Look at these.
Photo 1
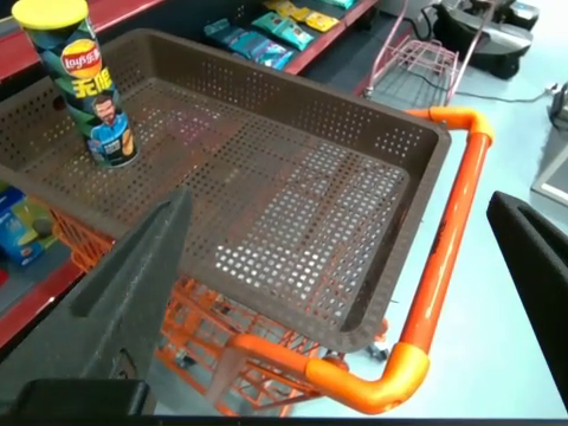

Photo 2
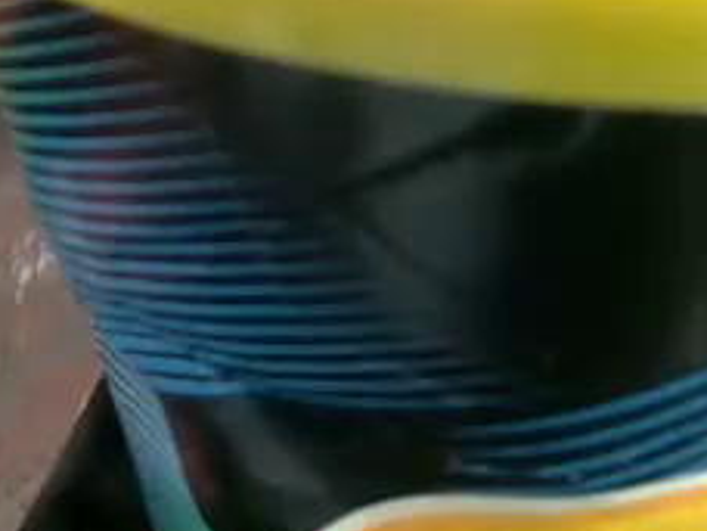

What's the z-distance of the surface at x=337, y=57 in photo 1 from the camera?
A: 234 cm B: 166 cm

B

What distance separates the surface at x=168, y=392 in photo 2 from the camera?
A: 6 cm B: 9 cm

A

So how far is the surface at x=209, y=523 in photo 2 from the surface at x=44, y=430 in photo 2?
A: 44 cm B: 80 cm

A

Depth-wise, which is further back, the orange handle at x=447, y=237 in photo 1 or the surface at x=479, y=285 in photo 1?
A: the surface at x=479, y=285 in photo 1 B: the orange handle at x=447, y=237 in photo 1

A

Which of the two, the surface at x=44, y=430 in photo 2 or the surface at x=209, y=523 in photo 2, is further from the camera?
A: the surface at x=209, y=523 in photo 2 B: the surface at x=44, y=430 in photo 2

B

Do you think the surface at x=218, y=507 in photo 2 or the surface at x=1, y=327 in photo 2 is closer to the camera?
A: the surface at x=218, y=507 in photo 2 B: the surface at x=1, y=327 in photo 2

A

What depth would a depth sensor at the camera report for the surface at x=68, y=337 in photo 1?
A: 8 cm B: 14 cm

A

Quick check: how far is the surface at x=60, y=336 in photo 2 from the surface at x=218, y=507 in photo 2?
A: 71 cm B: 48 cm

B

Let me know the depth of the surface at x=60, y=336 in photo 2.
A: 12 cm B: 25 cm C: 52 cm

C

